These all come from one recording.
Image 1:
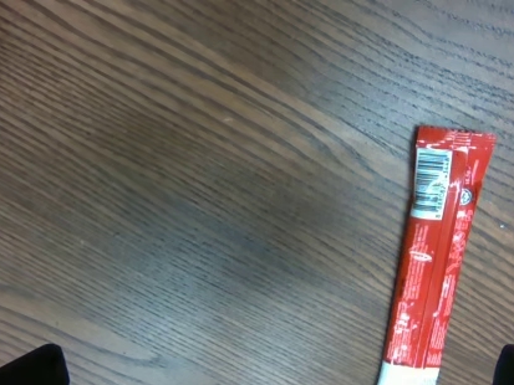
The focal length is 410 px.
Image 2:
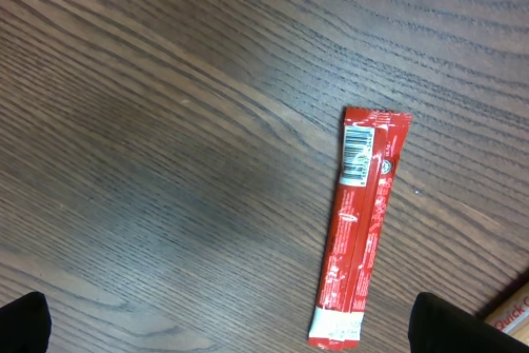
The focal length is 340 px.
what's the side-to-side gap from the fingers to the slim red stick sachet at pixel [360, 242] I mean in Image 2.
That's 8.2 cm right.
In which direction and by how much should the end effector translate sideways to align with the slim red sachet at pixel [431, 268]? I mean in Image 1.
About 7.9 cm right.
